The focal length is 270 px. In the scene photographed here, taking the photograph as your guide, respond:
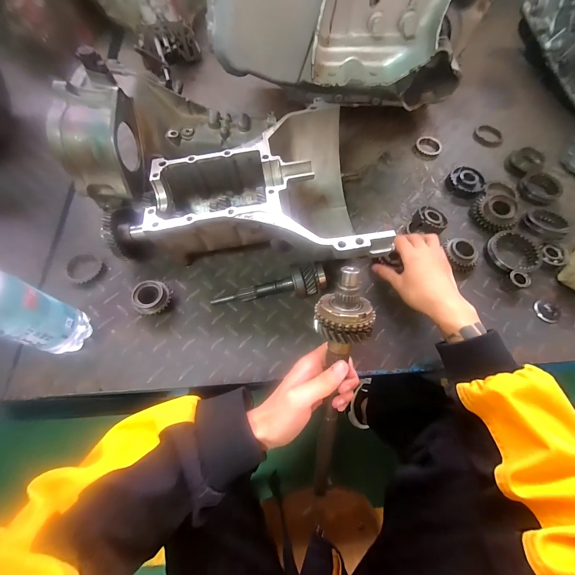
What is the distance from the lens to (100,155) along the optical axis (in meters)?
0.355

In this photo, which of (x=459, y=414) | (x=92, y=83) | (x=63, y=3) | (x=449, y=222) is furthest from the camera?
(x=63, y=3)

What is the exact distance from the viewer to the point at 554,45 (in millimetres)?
598

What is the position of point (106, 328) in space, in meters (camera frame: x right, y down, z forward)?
(-0.255, 0.058, 0.374)

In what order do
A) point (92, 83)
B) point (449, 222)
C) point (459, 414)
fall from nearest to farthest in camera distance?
point (459, 414)
point (92, 83)
point (449, 222)

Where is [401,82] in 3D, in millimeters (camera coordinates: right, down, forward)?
(194, -350, 452)

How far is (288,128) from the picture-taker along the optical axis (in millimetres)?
421

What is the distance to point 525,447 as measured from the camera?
25.7cm

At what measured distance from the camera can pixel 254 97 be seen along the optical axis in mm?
601

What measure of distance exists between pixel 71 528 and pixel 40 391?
0.626ft

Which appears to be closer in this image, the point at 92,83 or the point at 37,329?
the point at 37,329

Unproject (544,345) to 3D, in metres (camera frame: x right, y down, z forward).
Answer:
(0.385, 0.087, 0.397)

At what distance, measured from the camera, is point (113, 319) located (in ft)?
1.252

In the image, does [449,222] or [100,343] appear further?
[449,222]

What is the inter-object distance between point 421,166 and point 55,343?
0.683 meters

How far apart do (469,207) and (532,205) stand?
4.48 inches

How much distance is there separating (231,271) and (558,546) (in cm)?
43.8

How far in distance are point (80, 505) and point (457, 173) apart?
2.332 feet

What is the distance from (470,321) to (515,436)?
122 mm

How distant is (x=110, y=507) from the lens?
0.734 ft

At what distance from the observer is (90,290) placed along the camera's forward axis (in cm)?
39.0

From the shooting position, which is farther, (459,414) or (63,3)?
(63,3)

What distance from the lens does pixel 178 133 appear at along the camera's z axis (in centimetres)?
43.4
